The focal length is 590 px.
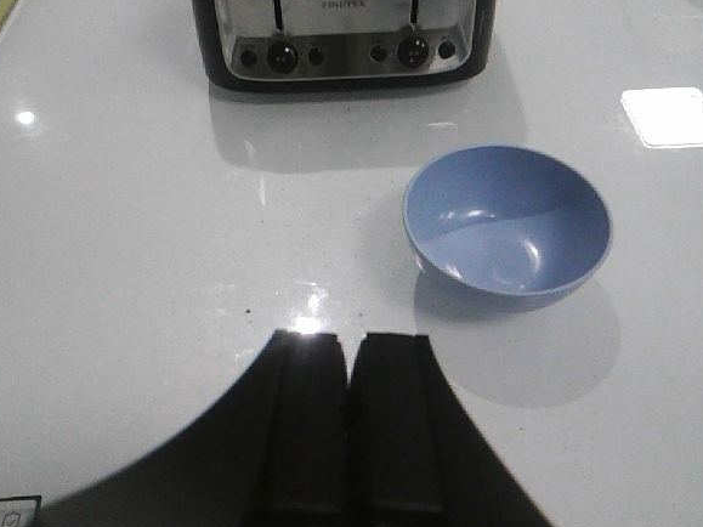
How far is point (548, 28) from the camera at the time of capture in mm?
619

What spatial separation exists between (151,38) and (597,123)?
1.502 ft

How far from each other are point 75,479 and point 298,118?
33.9cm

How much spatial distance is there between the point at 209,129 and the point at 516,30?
13.20 inches

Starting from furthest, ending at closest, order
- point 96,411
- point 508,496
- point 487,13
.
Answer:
point 487,13 > point 96,411 > point 508,496

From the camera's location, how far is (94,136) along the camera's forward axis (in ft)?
1.75

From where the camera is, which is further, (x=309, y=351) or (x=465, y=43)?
(x=465, y=43)

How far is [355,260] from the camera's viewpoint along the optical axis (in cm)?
44.0

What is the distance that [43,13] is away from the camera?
0.66m

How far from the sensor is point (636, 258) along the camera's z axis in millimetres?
435

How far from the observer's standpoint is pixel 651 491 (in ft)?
1.10

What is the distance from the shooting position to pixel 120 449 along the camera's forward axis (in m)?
0.36

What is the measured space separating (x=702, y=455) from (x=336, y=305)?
236mm

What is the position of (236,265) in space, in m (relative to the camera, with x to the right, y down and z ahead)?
(-0.085, 0.001, 0.440)

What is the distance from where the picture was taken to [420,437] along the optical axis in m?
0.09

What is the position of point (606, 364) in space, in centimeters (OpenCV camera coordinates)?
(16.2, 6.4, 38.3)

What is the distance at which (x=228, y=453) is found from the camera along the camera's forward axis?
7.8 cm

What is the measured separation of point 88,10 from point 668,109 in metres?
0.61

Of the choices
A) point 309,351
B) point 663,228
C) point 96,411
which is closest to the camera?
point 309,351

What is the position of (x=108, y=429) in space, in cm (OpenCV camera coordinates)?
(-14.6, 10.0, 36.6)

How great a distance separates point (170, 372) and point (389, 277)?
0.16 m

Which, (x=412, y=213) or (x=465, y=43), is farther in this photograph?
(x=465, y=43)

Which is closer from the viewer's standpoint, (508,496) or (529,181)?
(508,496)
